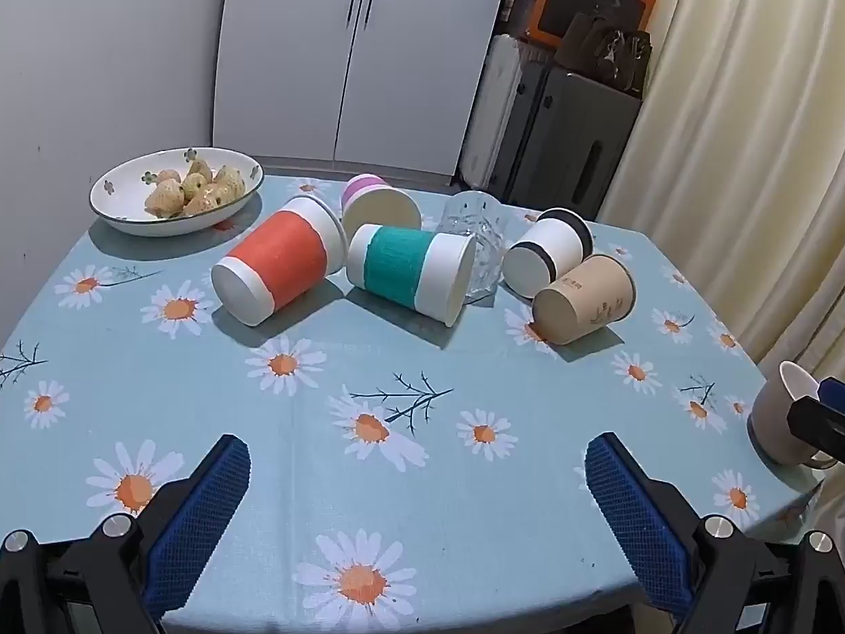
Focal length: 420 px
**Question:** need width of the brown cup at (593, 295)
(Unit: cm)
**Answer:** about 5.7 cm

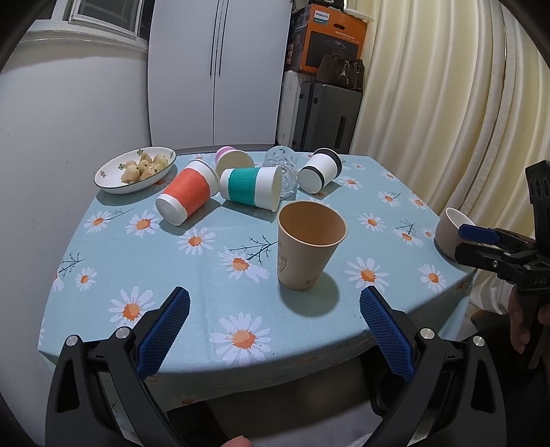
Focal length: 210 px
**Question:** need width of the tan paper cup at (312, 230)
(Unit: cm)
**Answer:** about 5.8 cm

